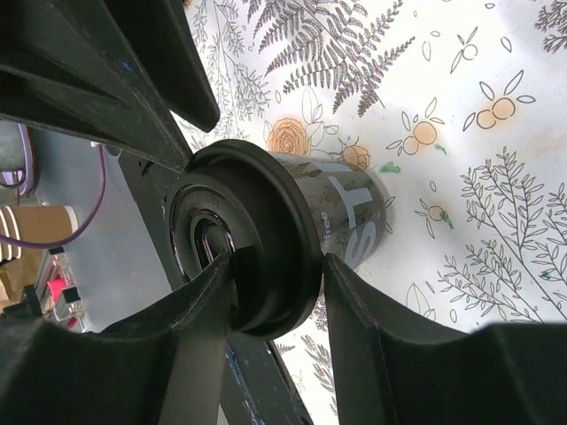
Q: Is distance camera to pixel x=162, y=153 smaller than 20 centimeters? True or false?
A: True.
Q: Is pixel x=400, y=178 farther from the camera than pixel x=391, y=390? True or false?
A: True.
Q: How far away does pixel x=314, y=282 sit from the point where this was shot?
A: 13.2 centimeters.
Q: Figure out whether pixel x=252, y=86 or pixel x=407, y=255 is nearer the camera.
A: Pixel x=407, y=255.
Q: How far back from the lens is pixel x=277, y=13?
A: 23.7 centimeters.
